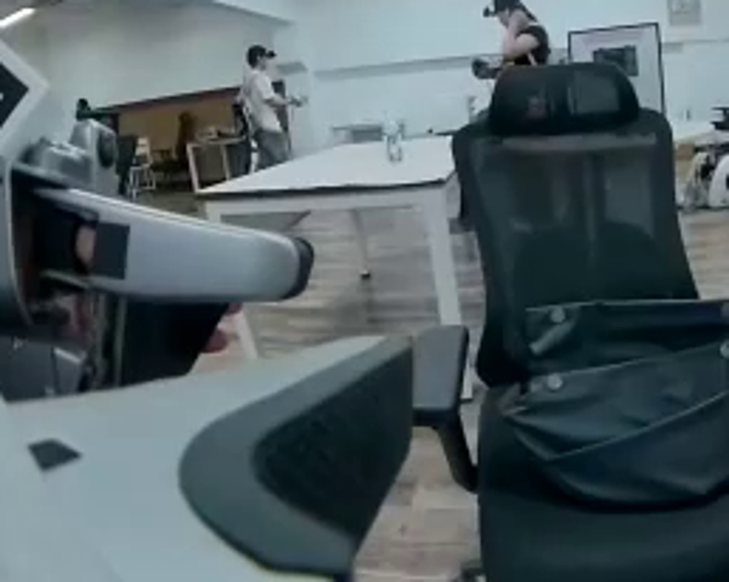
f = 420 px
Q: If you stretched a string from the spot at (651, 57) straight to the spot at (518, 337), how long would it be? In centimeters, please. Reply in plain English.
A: About 141.2cm.
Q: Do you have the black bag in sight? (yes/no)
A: Yes.
